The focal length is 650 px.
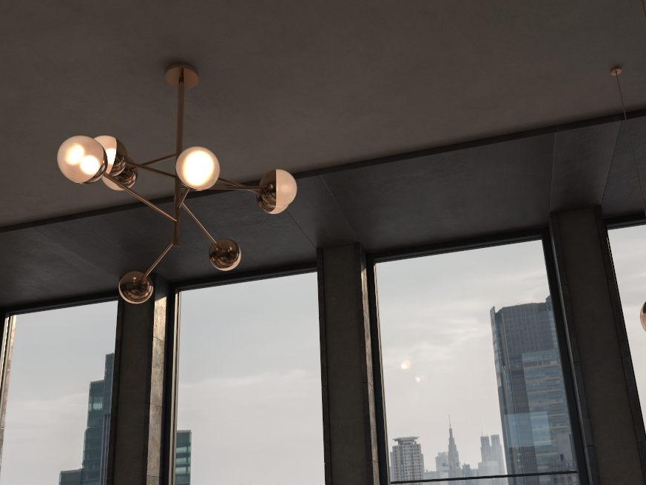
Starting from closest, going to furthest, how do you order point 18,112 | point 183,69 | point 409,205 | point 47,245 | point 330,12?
point 330,12 < point 183,69 < point 18,112 < point 409,205 < point 47,245

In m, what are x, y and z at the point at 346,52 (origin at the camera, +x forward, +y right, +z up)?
(3.49, 0.12, 0.97)

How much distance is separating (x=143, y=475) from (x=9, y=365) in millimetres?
2111

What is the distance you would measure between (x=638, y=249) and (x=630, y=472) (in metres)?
1.78

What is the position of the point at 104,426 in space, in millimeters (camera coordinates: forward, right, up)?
(5875, -2002, -1678)

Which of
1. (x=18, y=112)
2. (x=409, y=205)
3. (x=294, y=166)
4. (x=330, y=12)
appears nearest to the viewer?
(x=330, y=12)

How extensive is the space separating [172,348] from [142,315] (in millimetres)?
402

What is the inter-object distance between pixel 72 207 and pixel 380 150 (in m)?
2.33

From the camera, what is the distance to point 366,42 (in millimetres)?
3426

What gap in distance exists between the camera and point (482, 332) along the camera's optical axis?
5232 mm

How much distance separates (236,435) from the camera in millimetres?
5483

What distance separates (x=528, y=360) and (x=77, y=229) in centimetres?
366

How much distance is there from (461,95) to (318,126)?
0.86 meters

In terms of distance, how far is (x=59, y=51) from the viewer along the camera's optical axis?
3411mm

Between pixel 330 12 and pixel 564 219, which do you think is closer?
pixel 330 12

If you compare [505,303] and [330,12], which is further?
[505,303]

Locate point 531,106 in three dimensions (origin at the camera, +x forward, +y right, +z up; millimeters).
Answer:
(3969, 1239, 798)

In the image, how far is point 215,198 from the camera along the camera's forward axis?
15.6 ft

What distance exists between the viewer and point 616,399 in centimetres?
451

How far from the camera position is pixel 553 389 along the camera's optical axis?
4904mm

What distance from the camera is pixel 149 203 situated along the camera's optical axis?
305 cm

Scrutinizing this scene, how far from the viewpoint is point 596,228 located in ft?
16.5

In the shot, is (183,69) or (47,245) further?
(47,245)
